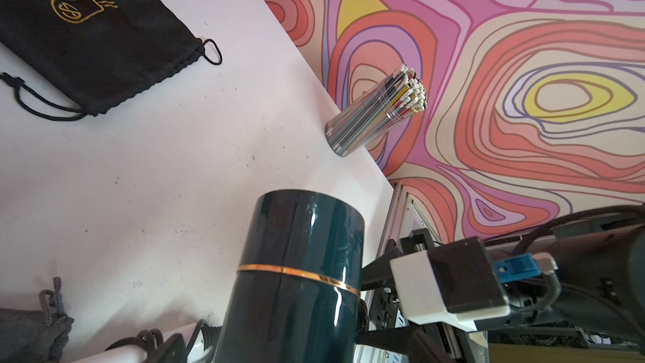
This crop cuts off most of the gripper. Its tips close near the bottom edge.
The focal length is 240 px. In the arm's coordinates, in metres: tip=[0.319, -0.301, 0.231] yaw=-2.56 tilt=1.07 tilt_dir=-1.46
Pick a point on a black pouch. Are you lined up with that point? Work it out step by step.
Black pouch: pixel (103, 46)
Where the gripper would land if lowered straight down: (297, 347)
Gap right in the picture ≈ -0.125 m
Gap up in the picture ≈ 0.285 m
Picture right, in the arm's axes = (cos(yaw), sin(yaw)) = (cos(-2.56), sin(-2.56)) = (-0.836, -0.549)
Picture up, in the arm's axes = (-sin(yaw), cos(yaw)) = (0.549, -0.836)
Move = gap right · picture right + gap up · picture up = -0.125 · (-0.836, -0.549) + 0.285 · (0.549, -0.836) = (0.261, -0.170) m
Target = tip + move = (0.319, -0.301) + (0.261, -0.170) = (0.580, -0.471) m
Length of the move = √(0.261² + (-0.170)²) = 0.311 m
Lined up (within 0.02 m)? 0.311 ≥ 0.02, so no
